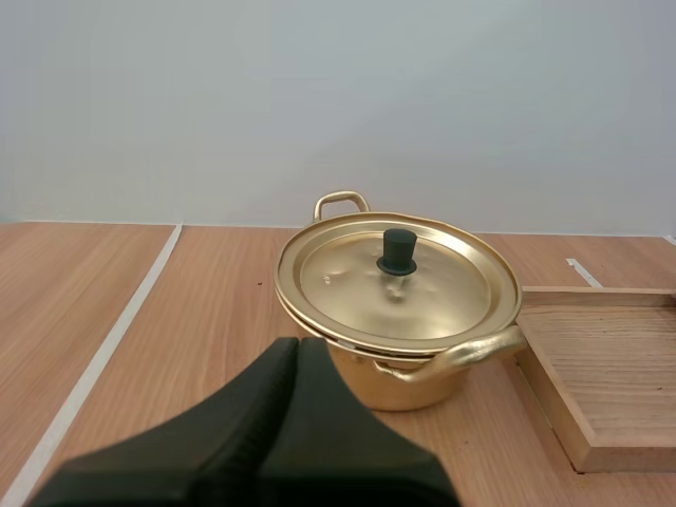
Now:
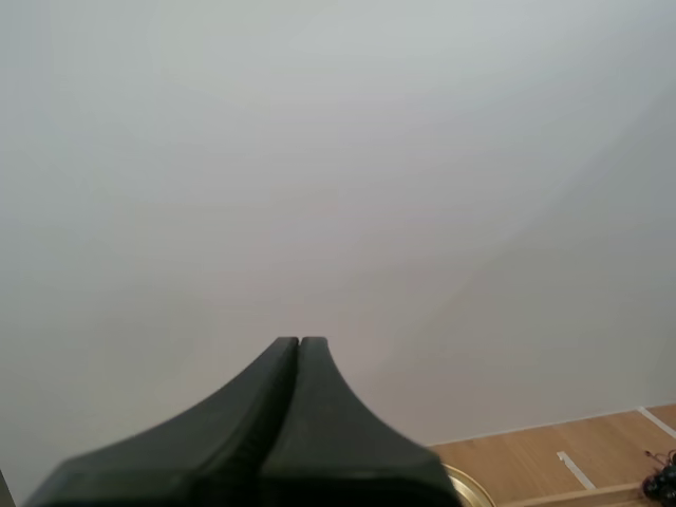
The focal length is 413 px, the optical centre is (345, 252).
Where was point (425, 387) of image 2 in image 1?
[428, 152]
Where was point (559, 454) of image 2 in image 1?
[568, 260]
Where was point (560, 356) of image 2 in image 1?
[605, 149]
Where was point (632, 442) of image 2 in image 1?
[653, 261]
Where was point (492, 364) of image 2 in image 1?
[520, 140]
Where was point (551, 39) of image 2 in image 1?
out of view
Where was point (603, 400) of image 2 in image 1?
[629, 218]
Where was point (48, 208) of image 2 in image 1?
out of view
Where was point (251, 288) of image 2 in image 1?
out of view
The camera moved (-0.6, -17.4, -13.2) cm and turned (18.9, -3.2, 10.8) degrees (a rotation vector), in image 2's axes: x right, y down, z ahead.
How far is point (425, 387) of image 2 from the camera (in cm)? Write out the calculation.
Match in image 1: (428, 152)
Lens distortion: small
Without the rotation = (428, 152) rotated by (-18.9, 3.2, -10.8) degrees = (442, 273)
Disparity in y = 273 - 387 = -114 px
Pixels from centre = 273 - 252 = 21 px
Depth = (focal length × move down - pixels from centre × move ahead) / disparity = (413 × (-17.4) - 21 × (-13.2)) / (-114) = (-7186.2 - (-277.2)) / (-114) = -6909 / (-114) = 60.6 cm
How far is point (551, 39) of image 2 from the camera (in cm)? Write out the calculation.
Match in image 1: out of view, so can't triangulate
Depth by eye ≈ 50.4 cm
